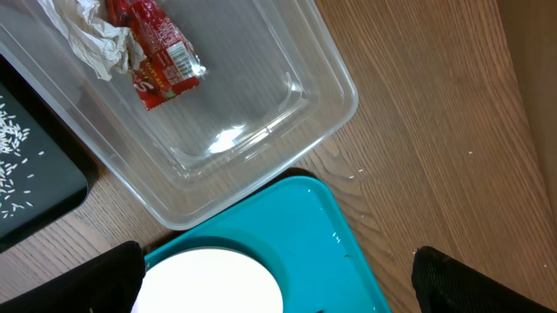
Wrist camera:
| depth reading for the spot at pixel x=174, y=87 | 10.6 inches |
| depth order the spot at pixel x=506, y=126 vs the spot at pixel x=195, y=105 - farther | the spot at pixel x=506, y=126 |
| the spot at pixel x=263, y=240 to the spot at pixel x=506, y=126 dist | 14.4 inches |
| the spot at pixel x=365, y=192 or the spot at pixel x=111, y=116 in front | the spot at pixel x=111, y=116 |
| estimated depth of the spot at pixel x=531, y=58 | 13.3 inches |
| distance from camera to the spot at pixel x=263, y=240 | 13.9 inches |
